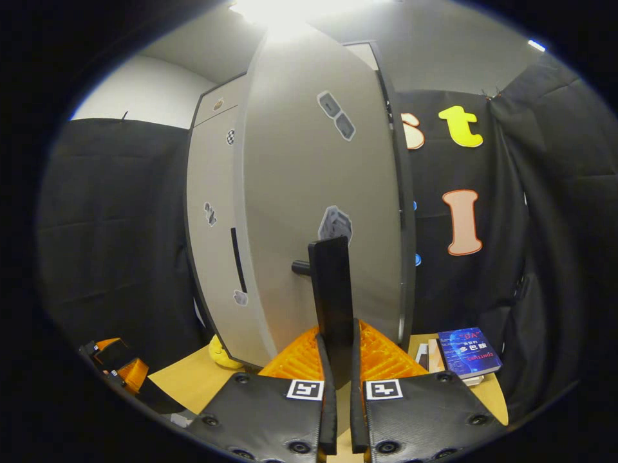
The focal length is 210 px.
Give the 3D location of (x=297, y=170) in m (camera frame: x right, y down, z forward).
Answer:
(-0.011, -0.054, 0.157)

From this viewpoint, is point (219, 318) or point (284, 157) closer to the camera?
point (284, 157)

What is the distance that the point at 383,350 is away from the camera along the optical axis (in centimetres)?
9.3

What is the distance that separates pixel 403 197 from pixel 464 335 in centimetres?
69.4

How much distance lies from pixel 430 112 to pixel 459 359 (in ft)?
3.981

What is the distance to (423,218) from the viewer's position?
805 millimetres

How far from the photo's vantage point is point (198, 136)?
44.2 centimetres

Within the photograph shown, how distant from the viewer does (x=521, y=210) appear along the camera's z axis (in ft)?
1.725

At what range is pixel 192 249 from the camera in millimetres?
486

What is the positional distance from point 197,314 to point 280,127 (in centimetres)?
153.4

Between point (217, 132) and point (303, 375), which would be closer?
point (303, 375)

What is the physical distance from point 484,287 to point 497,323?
0.836ft

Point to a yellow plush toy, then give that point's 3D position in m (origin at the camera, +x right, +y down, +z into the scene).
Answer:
(223, 357), at (-0.355, 0.530, 0.606)

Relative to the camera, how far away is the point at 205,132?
0.429 meters

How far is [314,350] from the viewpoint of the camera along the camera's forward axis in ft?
0.335

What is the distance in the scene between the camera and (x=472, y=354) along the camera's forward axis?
39.7cm

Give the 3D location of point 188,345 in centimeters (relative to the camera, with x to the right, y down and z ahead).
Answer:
(-90.1, 88.4, 107.4)

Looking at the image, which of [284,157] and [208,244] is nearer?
[284,157]
